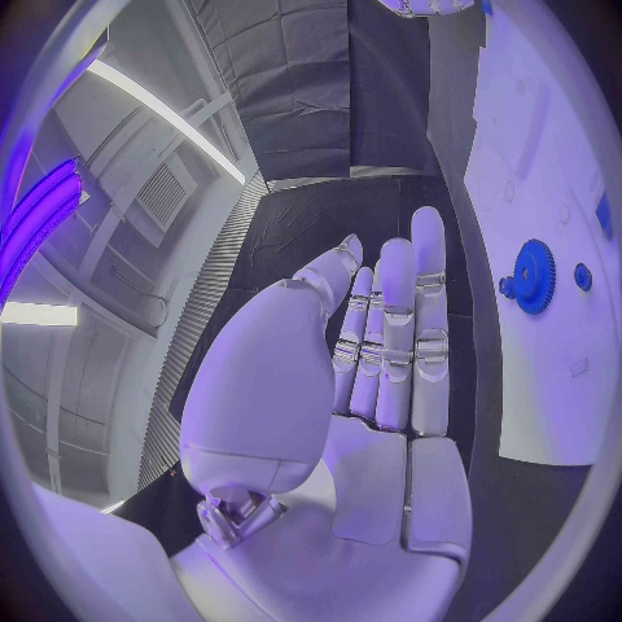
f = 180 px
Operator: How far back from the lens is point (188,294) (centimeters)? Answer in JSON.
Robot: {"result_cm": 126.4}
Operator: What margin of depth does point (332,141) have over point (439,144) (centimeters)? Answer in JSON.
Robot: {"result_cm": 60.6}
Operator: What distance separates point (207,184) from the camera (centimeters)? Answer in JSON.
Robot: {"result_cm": 186.8}
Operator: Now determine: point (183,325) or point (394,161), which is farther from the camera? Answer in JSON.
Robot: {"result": "point (183,325)"}
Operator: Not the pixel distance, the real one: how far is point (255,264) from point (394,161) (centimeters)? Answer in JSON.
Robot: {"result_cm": 109.3}
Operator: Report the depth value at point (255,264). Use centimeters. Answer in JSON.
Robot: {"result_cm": 106.3}
